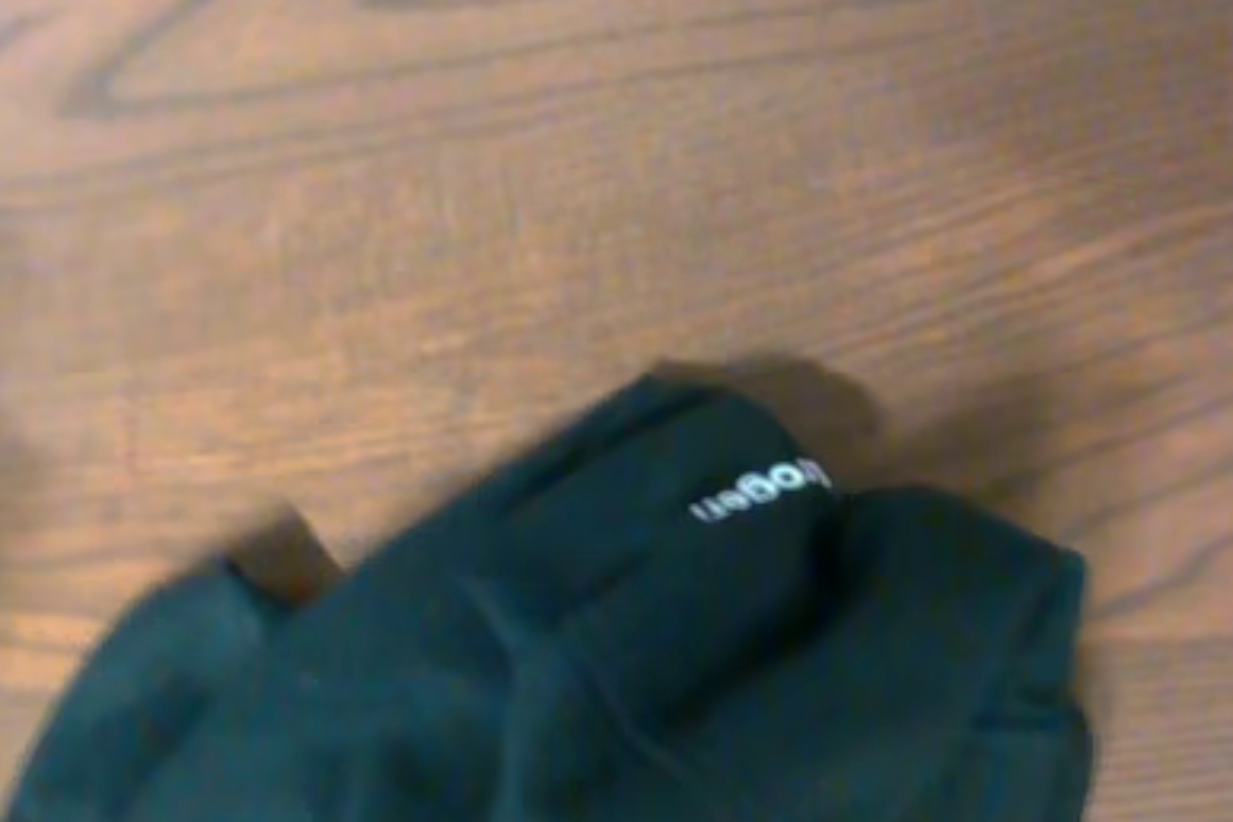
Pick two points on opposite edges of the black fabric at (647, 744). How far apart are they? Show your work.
Physical span ~ 35.4 cm
Edge pixels: (35, 749), (1087, 742)
Span in the image = sqrt((1087 - 35)**2 + (749 - 742)**2) = 1052 px
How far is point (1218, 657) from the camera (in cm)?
28.3
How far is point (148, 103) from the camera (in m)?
0.41
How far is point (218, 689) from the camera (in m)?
0.36
